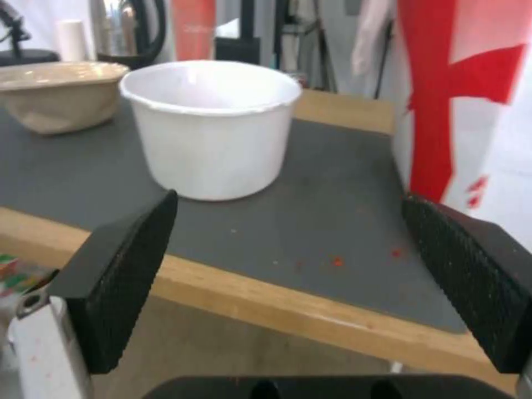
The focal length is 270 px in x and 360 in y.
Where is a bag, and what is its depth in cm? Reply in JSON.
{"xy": [460, 83], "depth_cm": 22.0}
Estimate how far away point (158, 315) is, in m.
1.149
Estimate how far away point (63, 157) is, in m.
0.381
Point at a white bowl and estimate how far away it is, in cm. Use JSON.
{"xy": [214, 127], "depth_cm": 28.0}
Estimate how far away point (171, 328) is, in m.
1.112
